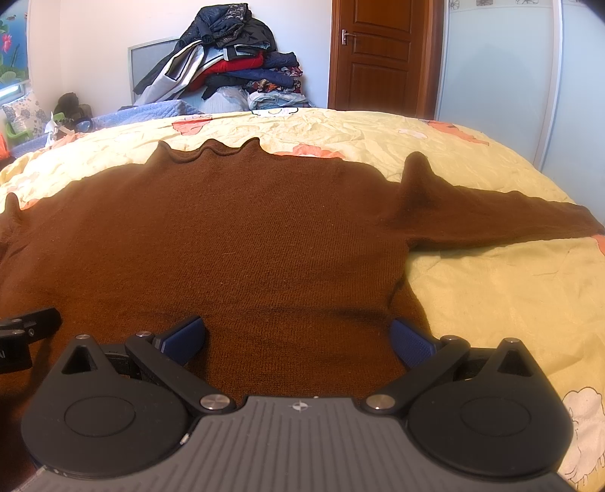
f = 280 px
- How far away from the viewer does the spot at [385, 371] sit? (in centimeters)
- 12.1cm
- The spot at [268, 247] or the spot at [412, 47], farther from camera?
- the spot at [412, 47]
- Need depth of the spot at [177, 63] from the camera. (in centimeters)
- 133.7cm
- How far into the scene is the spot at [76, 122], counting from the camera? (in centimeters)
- 76.5cm
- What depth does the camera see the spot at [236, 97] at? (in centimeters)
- 165.6cm
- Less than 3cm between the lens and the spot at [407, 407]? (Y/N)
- N
